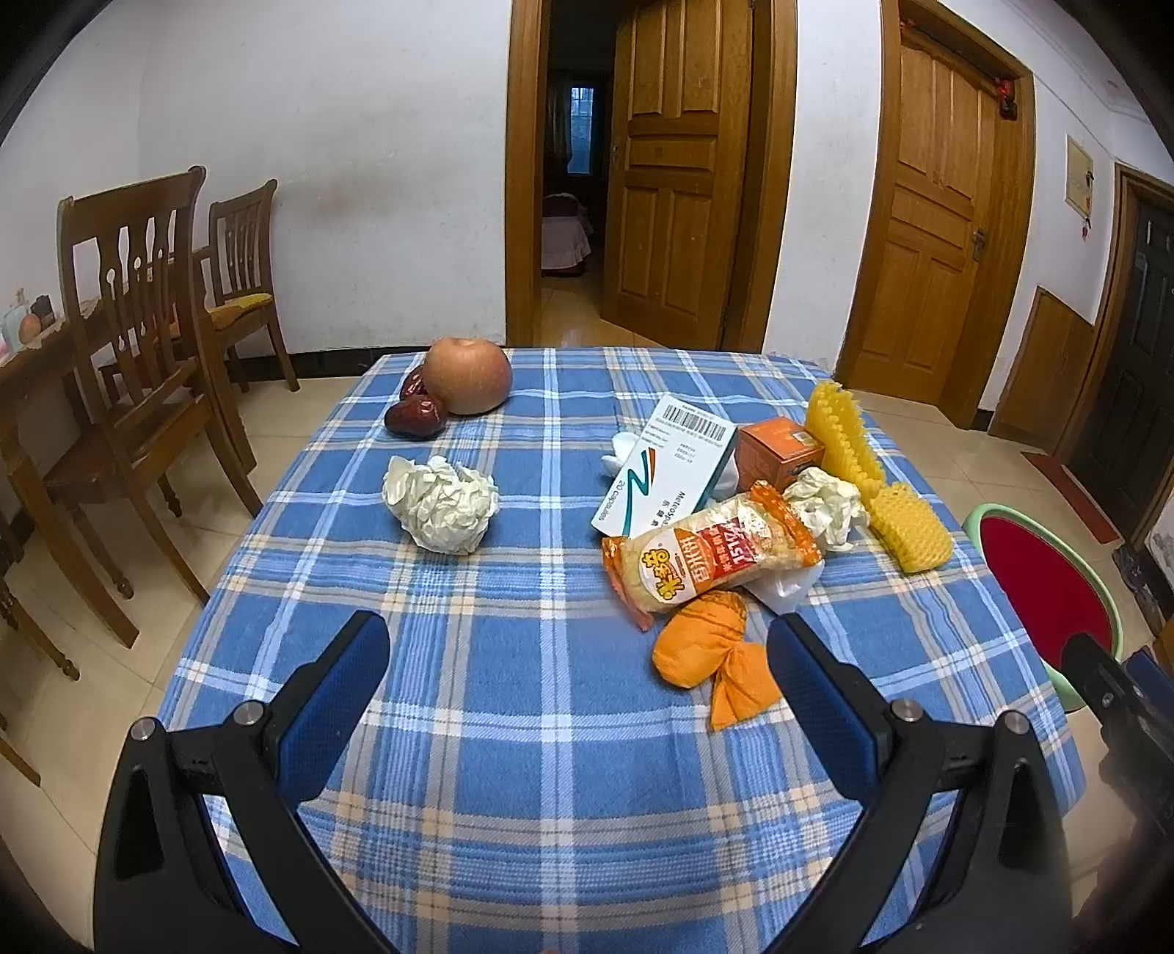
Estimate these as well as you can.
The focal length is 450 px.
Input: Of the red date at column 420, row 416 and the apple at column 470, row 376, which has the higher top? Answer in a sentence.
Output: It's the apple.
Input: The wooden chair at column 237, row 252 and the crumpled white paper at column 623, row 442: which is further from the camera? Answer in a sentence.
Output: The farther one is the wooden chair.
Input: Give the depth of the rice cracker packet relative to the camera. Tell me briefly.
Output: 20.8 cm.
